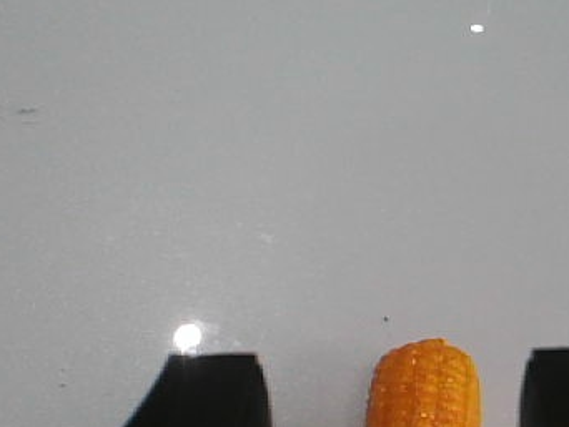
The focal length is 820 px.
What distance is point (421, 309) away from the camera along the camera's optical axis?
0.378 meters

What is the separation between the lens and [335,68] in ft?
1.608

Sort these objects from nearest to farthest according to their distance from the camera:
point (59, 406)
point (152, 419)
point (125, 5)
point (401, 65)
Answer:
point (152, 419), point (59, 406), point (401, 65), point (125, 5)

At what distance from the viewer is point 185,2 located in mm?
536

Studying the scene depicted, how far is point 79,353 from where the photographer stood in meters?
0.372

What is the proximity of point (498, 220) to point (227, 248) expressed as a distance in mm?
138

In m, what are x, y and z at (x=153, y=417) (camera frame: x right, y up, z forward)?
(-0.015, -0.024, 0.098)

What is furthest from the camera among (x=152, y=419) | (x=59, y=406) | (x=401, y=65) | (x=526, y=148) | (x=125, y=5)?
(x=125, y=5)

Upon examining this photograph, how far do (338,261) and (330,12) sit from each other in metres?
0.200

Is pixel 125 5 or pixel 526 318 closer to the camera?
pixel 526 318

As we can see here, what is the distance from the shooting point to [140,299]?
38.9 cm

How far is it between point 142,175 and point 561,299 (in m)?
0.222

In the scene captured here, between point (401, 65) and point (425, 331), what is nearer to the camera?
point (425, 331)

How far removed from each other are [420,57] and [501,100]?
0.059 meters

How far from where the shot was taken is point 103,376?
36.5 cm

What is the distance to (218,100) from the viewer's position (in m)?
0.476

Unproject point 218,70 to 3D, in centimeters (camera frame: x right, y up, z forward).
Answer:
(-3.9, 8.5, 49.2)

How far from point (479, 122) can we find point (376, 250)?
111 mm

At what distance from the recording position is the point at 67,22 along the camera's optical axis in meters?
0.525

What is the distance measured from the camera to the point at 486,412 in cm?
34.5

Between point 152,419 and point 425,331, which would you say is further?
point 425,331

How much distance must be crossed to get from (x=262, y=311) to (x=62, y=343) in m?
0.087

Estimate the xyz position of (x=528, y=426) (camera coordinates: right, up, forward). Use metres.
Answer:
(0.032, -0.028, 0.105)
